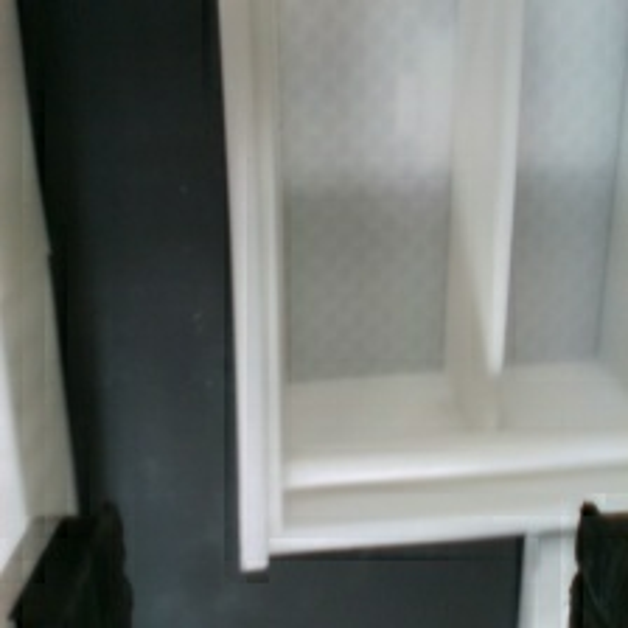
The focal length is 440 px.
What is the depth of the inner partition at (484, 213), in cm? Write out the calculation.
Actual size ≈ 2.2 cm
Edge pixels: (454, 212), (512, 215)
Size in pixels = √((512 - 454)² + (215 - 212)²) = 58 px
Depth = focal length · actual size / size in pixels = 440 · 2.2 / 58 = 16.7 cm
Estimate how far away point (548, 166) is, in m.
0.164
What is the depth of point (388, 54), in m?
0.154
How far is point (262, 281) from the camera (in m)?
0.104
